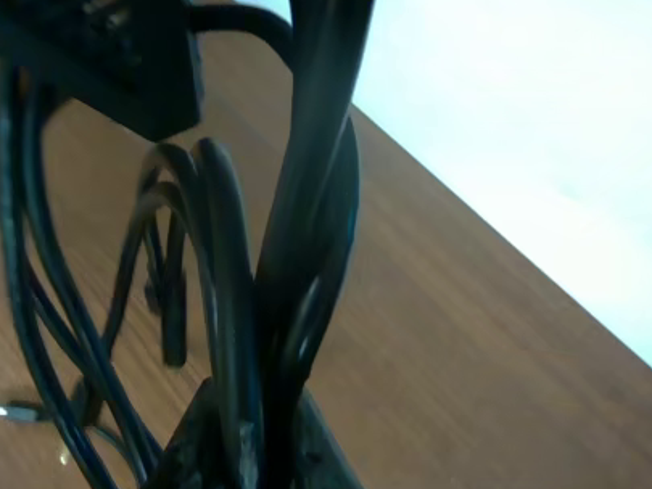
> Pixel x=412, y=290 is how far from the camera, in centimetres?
55.4 cm
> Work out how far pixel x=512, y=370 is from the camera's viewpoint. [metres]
0.546 m
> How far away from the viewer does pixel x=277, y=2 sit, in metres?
0.677 m
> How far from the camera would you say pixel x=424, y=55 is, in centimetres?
59.3 cm
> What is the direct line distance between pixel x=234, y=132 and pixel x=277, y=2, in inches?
8.6 in
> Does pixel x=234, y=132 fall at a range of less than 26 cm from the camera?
no
